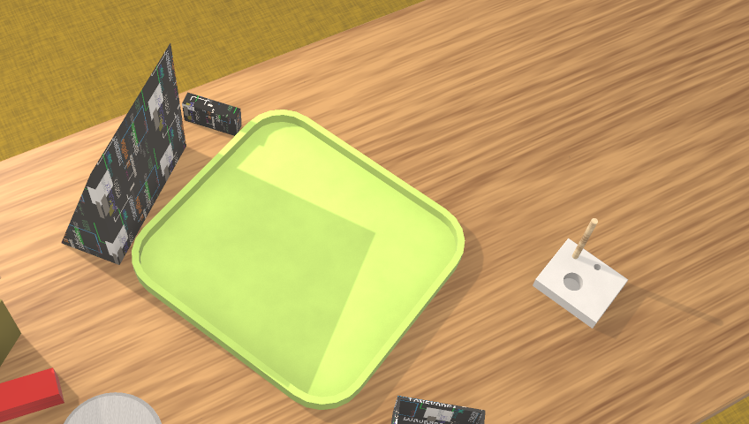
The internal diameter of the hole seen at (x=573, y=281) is 0.7 inches.
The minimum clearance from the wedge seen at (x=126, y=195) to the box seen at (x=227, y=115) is 1.0 inches.
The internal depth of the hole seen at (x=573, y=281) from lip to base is 0.5 inches.
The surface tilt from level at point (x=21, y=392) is 0°.
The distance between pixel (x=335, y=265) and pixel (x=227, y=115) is 7.2 inches.
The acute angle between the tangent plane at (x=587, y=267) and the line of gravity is 90°.
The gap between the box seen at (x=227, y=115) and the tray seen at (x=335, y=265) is 0.2 inches.
